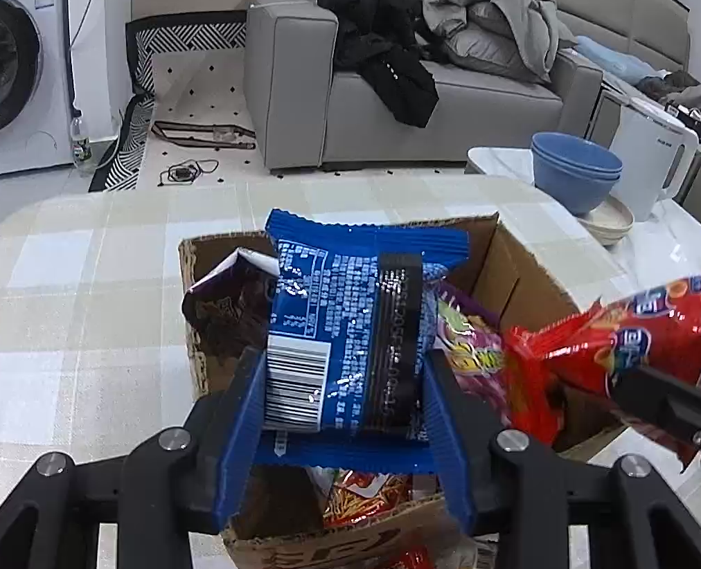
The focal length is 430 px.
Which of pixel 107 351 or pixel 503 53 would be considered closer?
pixel 107 351

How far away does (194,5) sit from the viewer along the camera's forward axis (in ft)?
6.43

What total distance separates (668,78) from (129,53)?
138.58 inches

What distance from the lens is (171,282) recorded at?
409mm

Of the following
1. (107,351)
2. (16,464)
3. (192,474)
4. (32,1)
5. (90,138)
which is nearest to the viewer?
(192,474)

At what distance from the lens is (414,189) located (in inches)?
20.84

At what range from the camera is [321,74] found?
1461mm

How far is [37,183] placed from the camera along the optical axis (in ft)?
5.02

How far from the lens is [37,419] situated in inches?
10.68

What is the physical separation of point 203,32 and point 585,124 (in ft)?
7.41

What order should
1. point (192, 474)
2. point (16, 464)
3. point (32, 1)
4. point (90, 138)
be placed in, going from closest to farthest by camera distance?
point (192, 474)
point (16, 464)
point (32, 1)
point (90, 138)

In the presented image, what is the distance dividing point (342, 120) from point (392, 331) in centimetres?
169.1

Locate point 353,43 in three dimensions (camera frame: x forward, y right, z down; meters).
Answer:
(1.484, 0.014, -0.928)

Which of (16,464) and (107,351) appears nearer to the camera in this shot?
(16,464)

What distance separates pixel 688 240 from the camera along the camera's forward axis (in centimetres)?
93.9

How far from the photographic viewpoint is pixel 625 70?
7.158 feet

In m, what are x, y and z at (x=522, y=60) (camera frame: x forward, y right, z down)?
(1.952, 0.930, -1.179)

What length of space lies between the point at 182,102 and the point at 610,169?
2263 millimetres

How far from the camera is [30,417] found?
0.27m

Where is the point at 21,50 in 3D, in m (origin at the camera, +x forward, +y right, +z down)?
(1.153, -1.323, -0.900)

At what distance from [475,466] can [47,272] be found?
0.48 meters

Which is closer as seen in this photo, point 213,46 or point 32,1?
point 32,1
